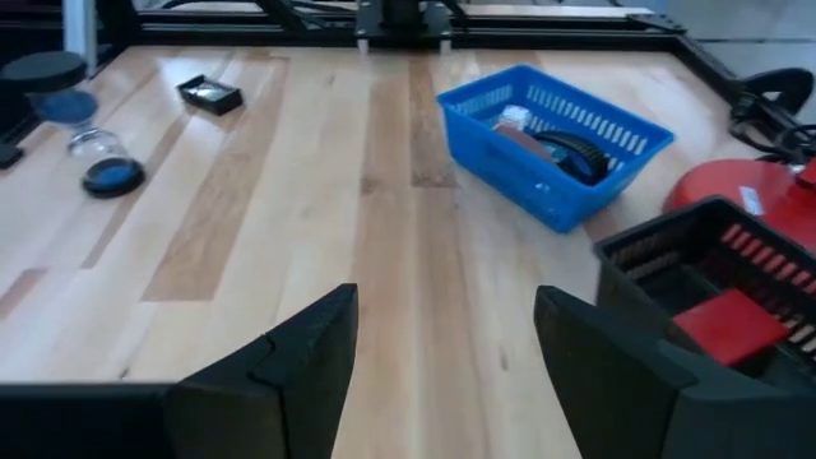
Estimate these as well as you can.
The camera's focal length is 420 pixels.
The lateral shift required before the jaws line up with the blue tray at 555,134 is 115 millimetres right.
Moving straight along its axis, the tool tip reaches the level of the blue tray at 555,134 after 268 millimetres.
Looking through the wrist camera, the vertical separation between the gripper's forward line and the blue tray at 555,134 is 9 millimetres up.
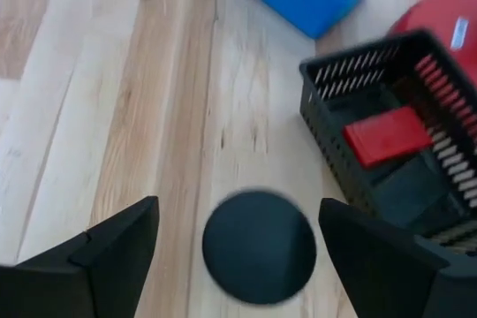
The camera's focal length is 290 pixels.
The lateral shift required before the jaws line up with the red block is 128 millimetres right.
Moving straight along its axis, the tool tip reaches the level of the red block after 122 millimetres.
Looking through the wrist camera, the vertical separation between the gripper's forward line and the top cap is 14 millimetres down.
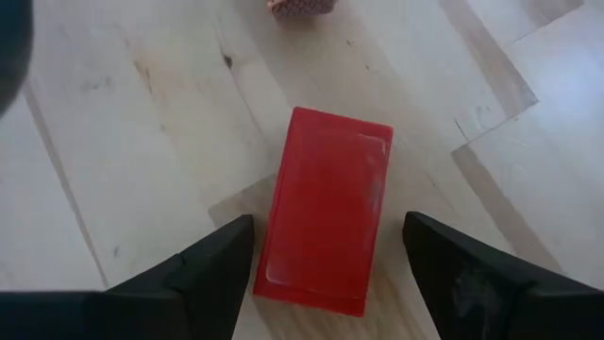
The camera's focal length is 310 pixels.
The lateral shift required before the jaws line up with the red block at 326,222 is 3 millimetres left.
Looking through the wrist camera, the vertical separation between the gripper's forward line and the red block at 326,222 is 9 millimetres up.
